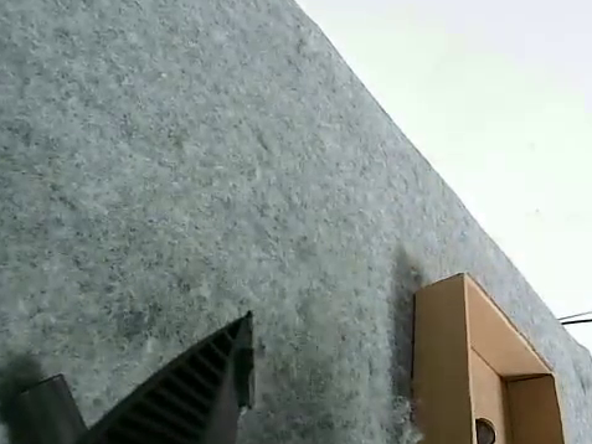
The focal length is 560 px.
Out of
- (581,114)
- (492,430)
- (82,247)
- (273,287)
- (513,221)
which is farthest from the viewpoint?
(513,221)

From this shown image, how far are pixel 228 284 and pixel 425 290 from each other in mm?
195

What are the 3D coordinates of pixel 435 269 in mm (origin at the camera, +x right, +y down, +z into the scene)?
(116, 40, 466)

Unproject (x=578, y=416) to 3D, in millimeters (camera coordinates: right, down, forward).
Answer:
(321, 220, 633)

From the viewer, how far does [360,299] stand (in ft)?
1.156

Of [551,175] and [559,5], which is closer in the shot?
[559,5]

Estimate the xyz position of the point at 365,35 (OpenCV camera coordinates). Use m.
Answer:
(0.058, -0.155, 0.477)

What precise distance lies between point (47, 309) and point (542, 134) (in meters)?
0.484

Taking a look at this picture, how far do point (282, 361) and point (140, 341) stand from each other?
0.267ft

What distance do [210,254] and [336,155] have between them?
17.4 centimetres

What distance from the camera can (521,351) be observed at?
0.449 metres

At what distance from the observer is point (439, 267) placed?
0.479 meters

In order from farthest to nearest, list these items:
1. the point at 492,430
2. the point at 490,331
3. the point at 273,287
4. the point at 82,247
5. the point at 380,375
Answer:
the point at 490,331 > the point at 492,430 > the point at 380,375 > the point at 273,287 > the point at 82,247

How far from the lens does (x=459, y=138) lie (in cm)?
54.7

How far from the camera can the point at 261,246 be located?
295 millimetres

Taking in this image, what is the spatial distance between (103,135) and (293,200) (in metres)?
0.128

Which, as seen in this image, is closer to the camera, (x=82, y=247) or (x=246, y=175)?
(x=82, y=247)

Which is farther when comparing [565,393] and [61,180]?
[565,393]

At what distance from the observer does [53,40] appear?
0.803 feet

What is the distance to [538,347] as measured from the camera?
24.29 inches

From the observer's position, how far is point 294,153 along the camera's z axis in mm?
363

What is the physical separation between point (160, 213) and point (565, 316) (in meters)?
0.655

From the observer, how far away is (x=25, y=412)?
6.53 inches
